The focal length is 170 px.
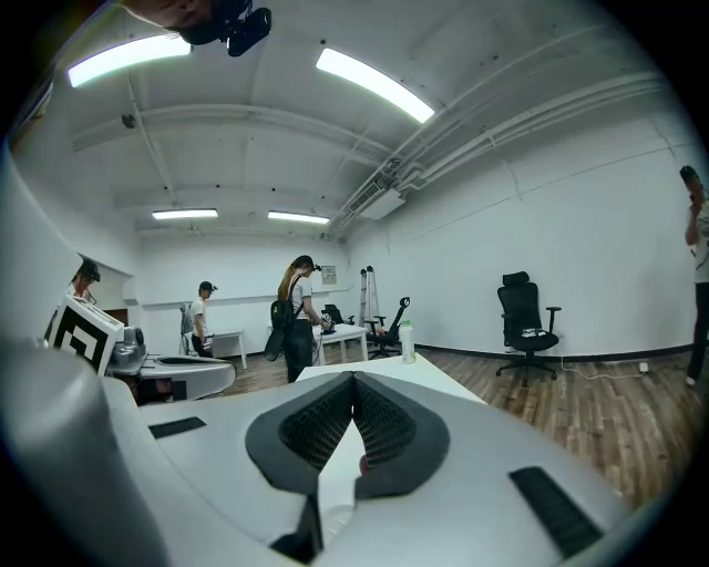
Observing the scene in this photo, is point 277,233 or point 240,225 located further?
point 277,233

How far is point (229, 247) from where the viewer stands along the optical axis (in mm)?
3414

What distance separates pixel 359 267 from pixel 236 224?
132.65 inches

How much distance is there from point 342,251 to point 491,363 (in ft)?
14.910

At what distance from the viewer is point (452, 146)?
1.892 meters

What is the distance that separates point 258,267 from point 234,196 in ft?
5.704

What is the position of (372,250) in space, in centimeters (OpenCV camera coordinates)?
(44.9, -93.6, 415.5)

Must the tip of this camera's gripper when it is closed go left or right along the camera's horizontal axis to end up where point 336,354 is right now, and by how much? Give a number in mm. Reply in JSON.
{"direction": "left", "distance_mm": 382}

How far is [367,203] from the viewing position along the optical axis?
2974mm

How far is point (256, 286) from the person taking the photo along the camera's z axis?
3.708 meters

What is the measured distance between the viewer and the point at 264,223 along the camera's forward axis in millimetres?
3636

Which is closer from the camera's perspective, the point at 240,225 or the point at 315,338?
the point at 315,338

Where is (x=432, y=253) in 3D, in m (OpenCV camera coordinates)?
(1.368, -0.613, 2.758)

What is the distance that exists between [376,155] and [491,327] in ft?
10.902

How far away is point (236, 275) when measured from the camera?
346.9 cm

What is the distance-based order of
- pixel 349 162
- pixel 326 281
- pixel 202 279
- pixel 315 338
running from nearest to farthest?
pixel 315 338 → pixel 349 162 → pixel 202 279 → pixel 326 281

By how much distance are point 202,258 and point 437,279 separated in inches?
196.90

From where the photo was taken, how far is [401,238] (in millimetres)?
3341

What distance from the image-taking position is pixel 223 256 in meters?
3.317

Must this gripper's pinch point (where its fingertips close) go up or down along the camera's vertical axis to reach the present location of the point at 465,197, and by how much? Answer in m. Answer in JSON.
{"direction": "up", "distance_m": 1.460}

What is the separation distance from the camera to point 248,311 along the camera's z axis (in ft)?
11.701

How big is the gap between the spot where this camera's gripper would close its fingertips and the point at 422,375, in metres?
0.625

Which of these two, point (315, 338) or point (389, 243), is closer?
point (315, 338)

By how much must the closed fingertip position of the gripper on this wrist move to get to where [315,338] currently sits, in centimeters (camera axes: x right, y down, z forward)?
(-40.6, 47.1, 155.7)

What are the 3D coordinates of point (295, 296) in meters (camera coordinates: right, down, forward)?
(-0.543, 0.077, 1.464)

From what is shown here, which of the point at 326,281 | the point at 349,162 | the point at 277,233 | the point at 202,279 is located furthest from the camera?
the point at 326,281

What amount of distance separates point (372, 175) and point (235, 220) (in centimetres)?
321.1
